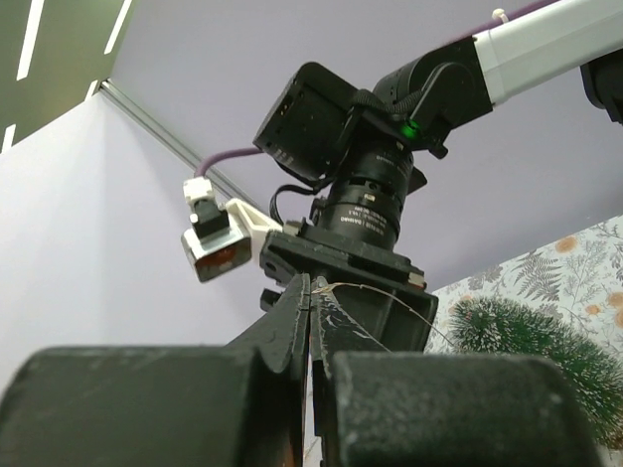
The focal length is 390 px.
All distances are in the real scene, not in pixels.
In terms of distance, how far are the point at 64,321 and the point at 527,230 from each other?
37.38 inches

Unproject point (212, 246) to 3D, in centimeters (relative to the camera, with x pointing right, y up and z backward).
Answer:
(-6.1, -0.8, -23.8)

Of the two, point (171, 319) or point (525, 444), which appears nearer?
point (525, 444)

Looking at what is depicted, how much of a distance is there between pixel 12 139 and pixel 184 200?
9.799ft

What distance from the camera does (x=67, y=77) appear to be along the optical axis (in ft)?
9.467

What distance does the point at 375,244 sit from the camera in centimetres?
24.6

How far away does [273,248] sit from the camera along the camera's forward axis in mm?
214

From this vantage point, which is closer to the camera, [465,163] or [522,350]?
[522,350]

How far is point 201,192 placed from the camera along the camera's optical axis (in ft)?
0.784

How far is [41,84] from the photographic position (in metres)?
2.831

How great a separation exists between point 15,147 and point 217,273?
74.3 centimetres

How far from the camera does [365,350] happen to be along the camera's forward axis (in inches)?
3.10

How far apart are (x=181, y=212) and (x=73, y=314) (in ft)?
1.076

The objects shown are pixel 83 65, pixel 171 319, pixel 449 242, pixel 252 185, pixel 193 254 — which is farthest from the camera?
pixel 83 65

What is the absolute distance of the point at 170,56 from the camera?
2.750 feet

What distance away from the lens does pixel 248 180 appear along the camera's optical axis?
101.3cm

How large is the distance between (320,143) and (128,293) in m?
0.641

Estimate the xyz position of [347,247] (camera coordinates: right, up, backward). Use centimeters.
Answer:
(2.1, -0.8, -22.5)

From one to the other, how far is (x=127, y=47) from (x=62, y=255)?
1.570 feet

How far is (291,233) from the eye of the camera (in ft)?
0.731

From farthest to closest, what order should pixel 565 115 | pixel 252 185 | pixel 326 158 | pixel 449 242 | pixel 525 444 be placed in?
pixel 252 185, pixel 449 242, pixel 565 115, pixel 326 158, pixel 525 444

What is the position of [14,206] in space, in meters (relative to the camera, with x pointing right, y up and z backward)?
(-0.542, 0.050, -0.703)
